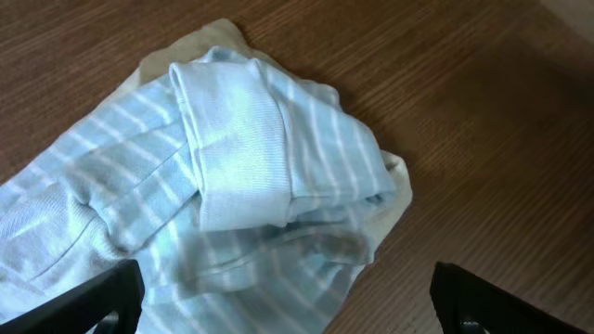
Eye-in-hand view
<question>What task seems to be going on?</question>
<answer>Handling or folding clothing</answer>
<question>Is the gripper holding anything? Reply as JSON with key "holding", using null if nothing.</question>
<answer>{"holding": null}</answer>
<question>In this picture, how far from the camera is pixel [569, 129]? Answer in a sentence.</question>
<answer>The depth is 176 millimeters.</answer>
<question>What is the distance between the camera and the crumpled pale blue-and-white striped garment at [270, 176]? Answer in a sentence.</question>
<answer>It's roughly 119 millimeters from the lens.</answer>
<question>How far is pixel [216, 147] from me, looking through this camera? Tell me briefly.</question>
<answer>Roughly 119 millimeters from the viewpoint.</answer>
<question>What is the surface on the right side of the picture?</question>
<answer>Brown wood-grain surface</answer>
